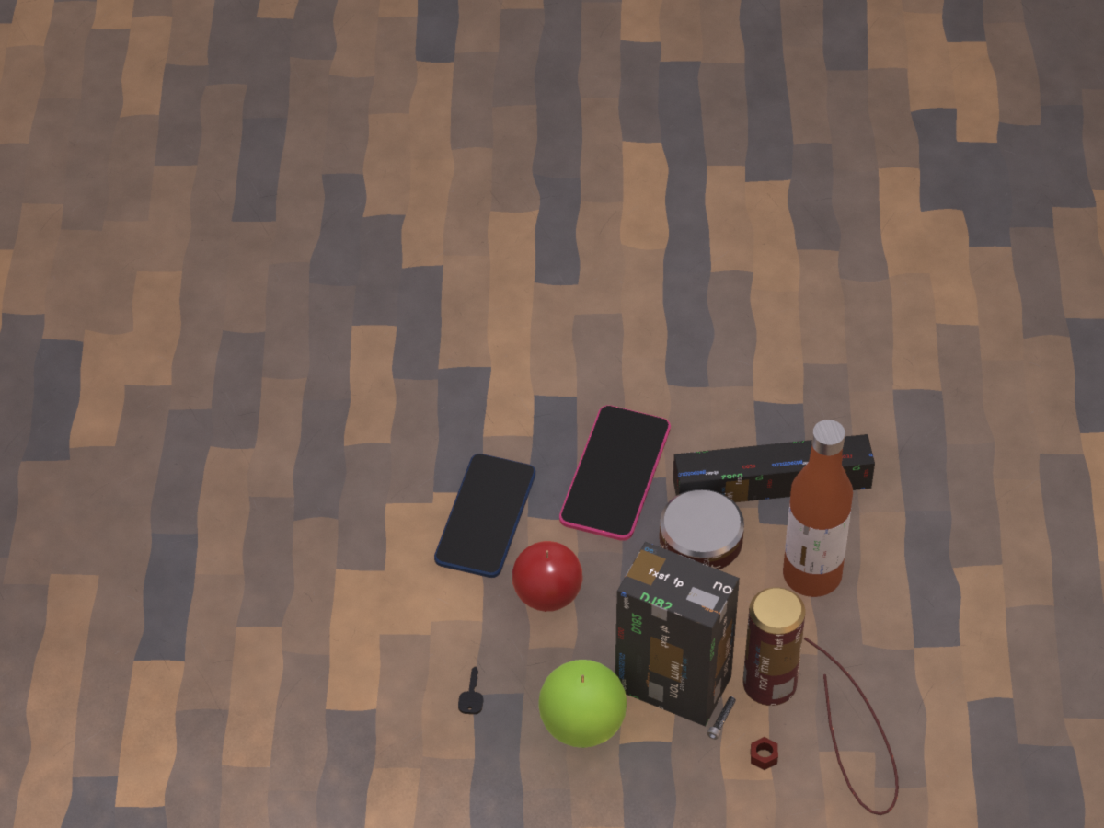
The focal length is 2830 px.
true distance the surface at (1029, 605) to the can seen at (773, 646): 0.3 m
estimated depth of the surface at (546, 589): 2.8 m
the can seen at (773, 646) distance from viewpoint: 2.7 m
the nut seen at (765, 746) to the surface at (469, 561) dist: 0.4 m
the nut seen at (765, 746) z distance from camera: 2.7 m
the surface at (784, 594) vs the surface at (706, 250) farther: the surface at (706, 250)
